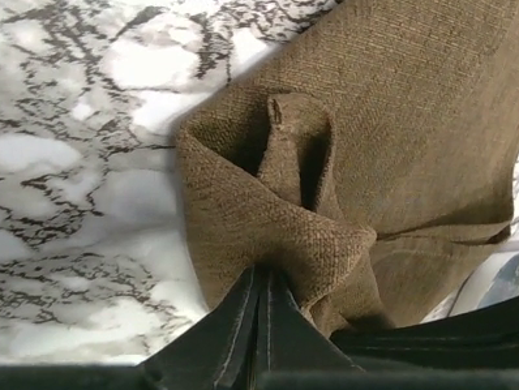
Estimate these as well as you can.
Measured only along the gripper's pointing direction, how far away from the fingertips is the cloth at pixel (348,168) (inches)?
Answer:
2.3 inches
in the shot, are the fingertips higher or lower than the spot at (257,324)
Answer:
higher
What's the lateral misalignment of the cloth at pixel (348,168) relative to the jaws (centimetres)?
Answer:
3.1 centimetres to the right
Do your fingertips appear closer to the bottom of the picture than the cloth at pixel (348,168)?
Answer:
yes
